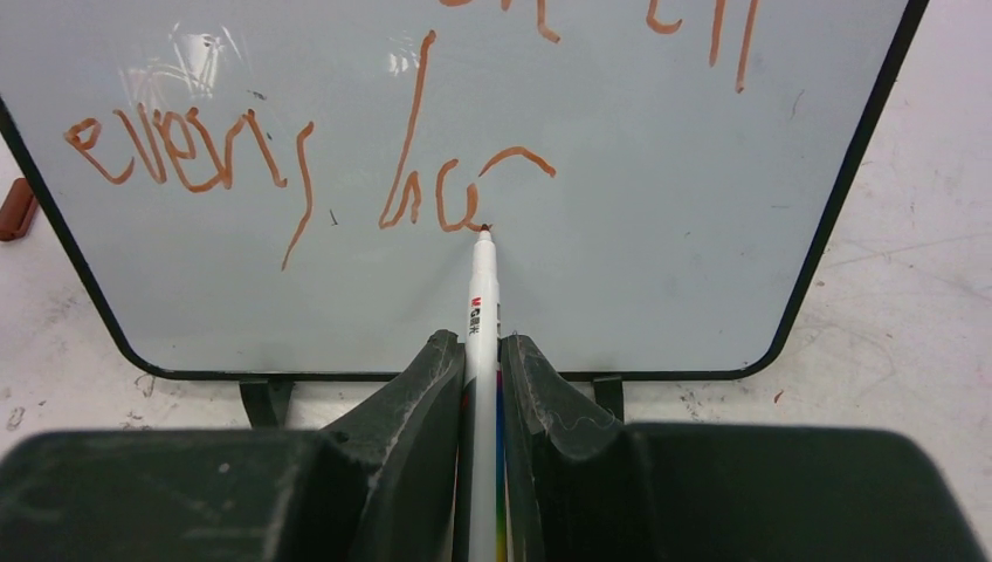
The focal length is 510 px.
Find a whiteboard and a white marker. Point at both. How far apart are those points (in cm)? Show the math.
Whiteboard: at (246, 135), depth ≈ 17.2 cm
White marker: at (480, 529), depth ≈ 9.5 cm
Gap in the image plane ≈ 12.6 cm
Depth gap = 17.2 − 9.5 = 7.7 cm
Total distance = √(gap in the image plane² + depth gap²) = √(12.6² + 7.7²) = 14.8 cm
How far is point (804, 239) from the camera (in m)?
0.187
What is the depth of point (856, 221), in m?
0.312
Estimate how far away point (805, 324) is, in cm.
27.5
